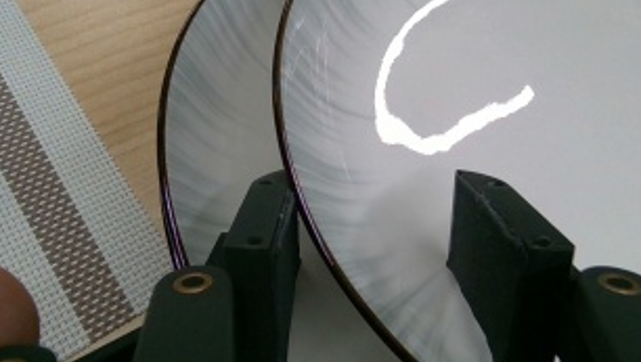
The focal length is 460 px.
Prompt: I want to know how far the top plate at (572, 141) is from the camera. In m, please. Round it. Number only.
Response: 0.14

Prompt: Is pixel (304, 178) less than 0.2 m from the camera? Reply YES or NO.
Response: YES

Prompt: depth from camera for pixel (503, 88)
In m, please. Round it. Number only.
Response: 0.15

Prompt: Now find how far the top plate at (572, 141) is from pixel (503, 88). In m, please. Round it. Number only.
Response: 0.03

Prompt: Which of the two, pixel (59, 3) or pixel (315, 32), is further from the camera?
Response: pixel (59, 3)

Prompt: need distance pixel (334, 293) to pixel (315, 32)
In m, please. Round it. Number only.
Response: 0.07

